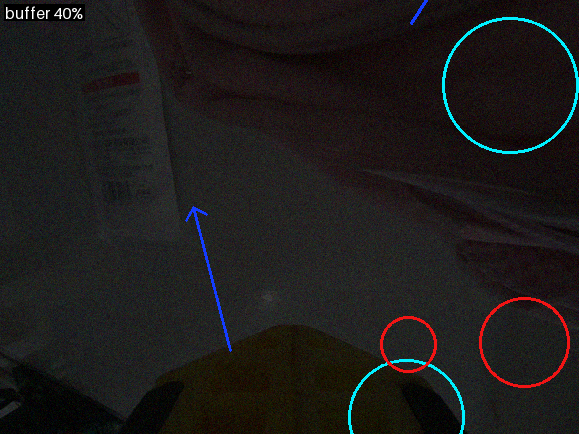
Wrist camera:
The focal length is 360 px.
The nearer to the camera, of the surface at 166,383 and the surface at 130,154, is the surface at 166,383.
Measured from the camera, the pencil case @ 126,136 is 0.210 m away.
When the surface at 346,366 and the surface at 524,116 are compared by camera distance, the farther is the surface at 524,116.
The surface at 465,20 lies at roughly 0.101 m from the camera.
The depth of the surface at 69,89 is 0.233 m.
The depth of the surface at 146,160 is 0.208 m.
